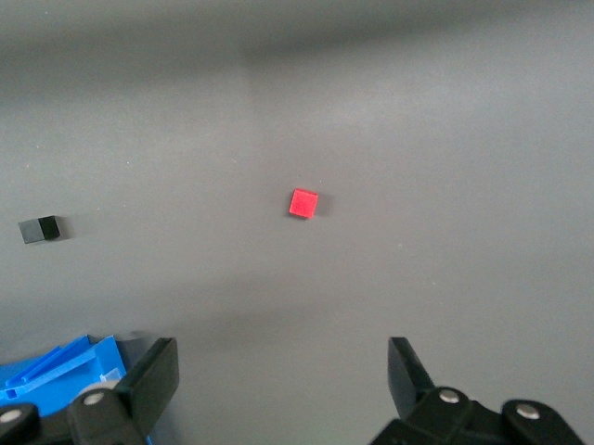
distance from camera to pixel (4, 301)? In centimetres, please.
61.6 centimeters
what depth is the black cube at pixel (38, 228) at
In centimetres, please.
58.2 centimeters
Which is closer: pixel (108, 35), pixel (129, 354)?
pixel (108, 35)
